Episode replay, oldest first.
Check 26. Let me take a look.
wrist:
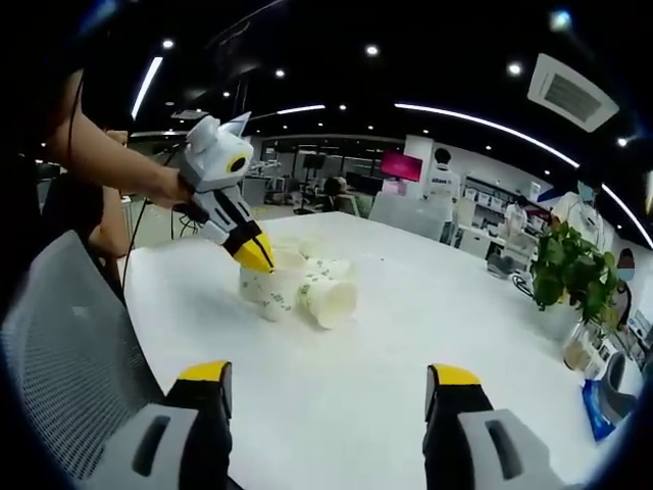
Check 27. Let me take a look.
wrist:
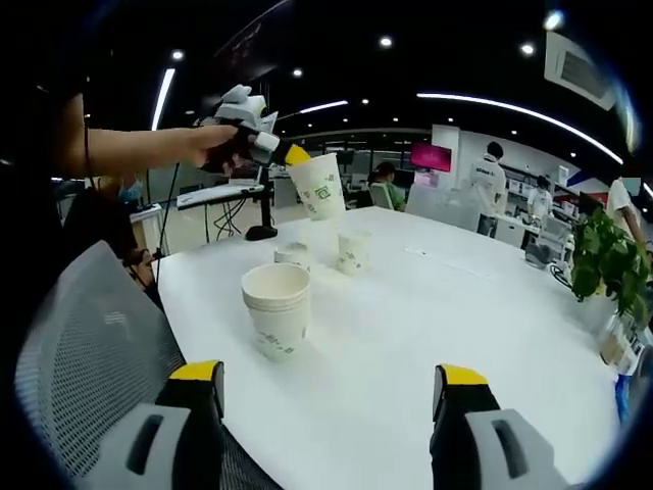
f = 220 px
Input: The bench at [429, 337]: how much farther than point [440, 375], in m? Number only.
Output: 0.187
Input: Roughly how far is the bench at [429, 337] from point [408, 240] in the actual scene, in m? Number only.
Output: 0.477
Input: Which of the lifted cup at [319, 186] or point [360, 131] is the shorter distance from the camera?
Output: lifted cup at [319, 186]
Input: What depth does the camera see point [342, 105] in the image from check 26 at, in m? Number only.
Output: 3.421
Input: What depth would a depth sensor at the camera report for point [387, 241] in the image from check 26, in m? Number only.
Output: 0.849
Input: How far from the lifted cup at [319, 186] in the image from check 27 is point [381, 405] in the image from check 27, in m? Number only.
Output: 0.266
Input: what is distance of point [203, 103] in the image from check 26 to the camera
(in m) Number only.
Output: 3.189
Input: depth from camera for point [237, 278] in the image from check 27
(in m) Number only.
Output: 0.410
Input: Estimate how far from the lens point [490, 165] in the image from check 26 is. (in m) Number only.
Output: 3.604
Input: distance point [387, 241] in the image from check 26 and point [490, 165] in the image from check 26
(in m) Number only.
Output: 5.045
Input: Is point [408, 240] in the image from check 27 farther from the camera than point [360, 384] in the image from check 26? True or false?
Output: True.
